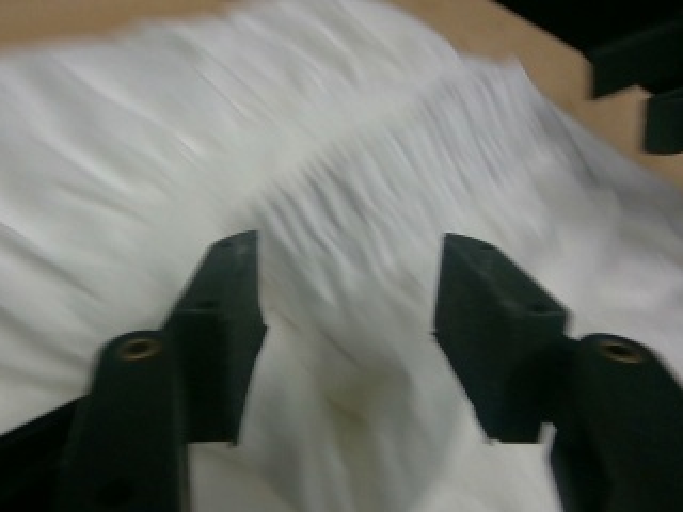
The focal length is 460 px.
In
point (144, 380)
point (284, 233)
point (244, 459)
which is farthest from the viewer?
point (284, 233)

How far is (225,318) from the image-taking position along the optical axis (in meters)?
0.074

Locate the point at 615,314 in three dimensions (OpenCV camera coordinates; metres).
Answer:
(0.135, 0.029, 0.238)

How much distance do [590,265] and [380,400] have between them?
14.4 centimetres

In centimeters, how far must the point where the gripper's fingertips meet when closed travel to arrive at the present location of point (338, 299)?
9.4

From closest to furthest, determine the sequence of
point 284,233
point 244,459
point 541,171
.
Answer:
1. point 244,459
2. point 284,233
3. point 541,171

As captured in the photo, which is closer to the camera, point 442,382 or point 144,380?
point 144,380

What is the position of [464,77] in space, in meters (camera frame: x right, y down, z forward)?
(0.095, -0.138, 0.367)

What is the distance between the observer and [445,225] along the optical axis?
0.252 m

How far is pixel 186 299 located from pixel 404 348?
0.454 feet

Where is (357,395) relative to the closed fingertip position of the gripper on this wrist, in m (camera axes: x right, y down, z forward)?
(0.005, 0.049, 0.075)

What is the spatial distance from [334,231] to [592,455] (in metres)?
0.174

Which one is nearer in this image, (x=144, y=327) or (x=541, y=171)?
(x=144, y=327)

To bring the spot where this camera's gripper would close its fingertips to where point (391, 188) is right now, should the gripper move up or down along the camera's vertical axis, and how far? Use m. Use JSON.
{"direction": "up", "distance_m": 0.045}

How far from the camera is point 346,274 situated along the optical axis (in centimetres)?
21.6

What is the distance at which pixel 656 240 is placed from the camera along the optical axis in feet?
0.933

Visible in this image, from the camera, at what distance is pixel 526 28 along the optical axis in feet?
1.501

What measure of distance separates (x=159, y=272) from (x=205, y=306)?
0.139 meters

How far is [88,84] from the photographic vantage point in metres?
0.266

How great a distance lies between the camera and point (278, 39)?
0.346 meters

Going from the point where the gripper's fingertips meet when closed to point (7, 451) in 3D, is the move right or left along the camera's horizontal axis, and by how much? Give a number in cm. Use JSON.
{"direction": "left", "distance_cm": 4.4}

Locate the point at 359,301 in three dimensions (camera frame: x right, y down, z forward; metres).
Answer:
(0.008, 0.020, 0.208)

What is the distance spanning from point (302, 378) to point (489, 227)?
5.39 inches

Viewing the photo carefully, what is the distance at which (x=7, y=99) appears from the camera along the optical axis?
0.798 feet

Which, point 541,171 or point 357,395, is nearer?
point 357,395

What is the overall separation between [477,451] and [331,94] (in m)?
0.233

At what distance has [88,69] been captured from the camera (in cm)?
27.5
